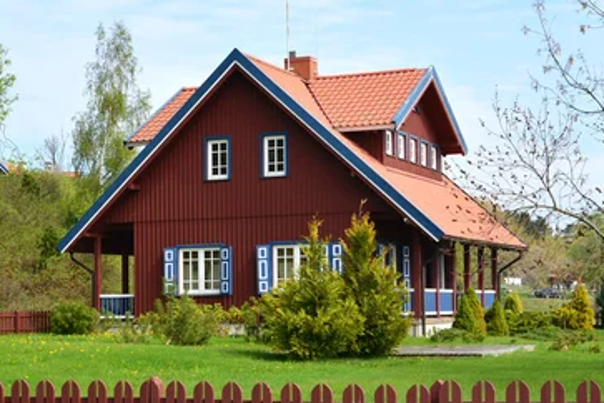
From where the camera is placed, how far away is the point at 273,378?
18926 mm

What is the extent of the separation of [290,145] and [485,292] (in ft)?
33.3

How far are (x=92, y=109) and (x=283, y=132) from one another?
26.9 metres

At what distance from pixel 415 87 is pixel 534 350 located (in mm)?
10380

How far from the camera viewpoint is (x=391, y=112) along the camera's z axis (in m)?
34.3

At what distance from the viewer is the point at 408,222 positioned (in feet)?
100

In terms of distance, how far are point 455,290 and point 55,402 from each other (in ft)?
90.9

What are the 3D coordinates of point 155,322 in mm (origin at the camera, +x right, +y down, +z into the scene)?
(-3654, 3012, 29696)

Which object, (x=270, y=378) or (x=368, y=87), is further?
(x=368, y=87)

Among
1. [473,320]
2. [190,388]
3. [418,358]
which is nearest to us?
[190,388]

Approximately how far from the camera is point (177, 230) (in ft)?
115

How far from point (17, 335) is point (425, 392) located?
2505cm

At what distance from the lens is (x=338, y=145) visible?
31.5 meters

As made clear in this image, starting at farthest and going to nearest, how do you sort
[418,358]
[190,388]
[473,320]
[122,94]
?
[122,94], [473,320], [418,358], [190,388]

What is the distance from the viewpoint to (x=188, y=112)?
3373 centimetres

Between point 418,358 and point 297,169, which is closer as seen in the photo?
point 418,358

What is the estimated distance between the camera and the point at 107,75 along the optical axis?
58.3 meters

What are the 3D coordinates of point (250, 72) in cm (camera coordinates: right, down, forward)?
(-142, -356, 3307)

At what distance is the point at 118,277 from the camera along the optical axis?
157 feet

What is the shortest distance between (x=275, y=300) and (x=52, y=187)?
36.2 m

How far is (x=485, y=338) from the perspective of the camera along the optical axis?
31.5 metres

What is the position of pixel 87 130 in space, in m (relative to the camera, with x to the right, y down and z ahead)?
(-10.33, -3.40, 57.68)

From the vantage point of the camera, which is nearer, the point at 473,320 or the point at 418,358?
the point at 418,358
